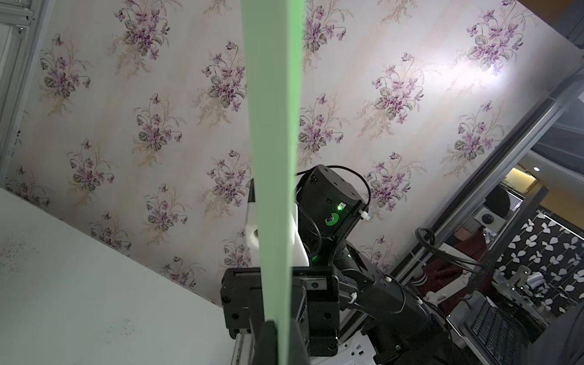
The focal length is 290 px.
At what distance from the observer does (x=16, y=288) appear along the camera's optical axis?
54.5cm

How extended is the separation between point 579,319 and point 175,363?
120.0 centimetres

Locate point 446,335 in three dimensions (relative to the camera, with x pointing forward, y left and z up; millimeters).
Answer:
(478, -244, -225)

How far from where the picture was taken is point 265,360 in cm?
7.7

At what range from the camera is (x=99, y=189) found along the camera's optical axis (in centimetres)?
74.7

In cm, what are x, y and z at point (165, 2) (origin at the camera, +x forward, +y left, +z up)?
(59.8, 27.4, 36.3)

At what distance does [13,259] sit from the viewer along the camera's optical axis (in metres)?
0.579

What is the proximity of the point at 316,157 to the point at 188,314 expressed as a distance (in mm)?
483

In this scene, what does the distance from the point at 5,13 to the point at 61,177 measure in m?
0.364

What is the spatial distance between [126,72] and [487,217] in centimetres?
89.7

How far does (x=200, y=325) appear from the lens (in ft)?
2.363

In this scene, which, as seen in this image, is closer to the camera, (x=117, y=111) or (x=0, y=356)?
(x=0, y=356)

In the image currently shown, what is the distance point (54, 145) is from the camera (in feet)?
2.311

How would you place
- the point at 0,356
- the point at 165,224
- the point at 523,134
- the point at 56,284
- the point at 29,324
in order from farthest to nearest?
the point at 165,224, the point at 523,134, the point at 56,284, the point at 29,324, the point at 0,356

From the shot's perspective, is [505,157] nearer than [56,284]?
No

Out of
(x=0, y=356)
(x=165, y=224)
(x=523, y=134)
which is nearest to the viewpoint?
(x=0, y=356)

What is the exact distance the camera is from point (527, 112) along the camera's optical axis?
2.140 feet

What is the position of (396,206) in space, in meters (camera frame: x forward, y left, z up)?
(0.746, -0.261, -0.055)

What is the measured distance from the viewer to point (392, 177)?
2.367 feet

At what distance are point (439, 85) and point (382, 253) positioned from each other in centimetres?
41.7

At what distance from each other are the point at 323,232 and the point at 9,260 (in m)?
0.664

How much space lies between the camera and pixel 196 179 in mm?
739

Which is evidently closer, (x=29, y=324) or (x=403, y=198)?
(x=29, y=324)
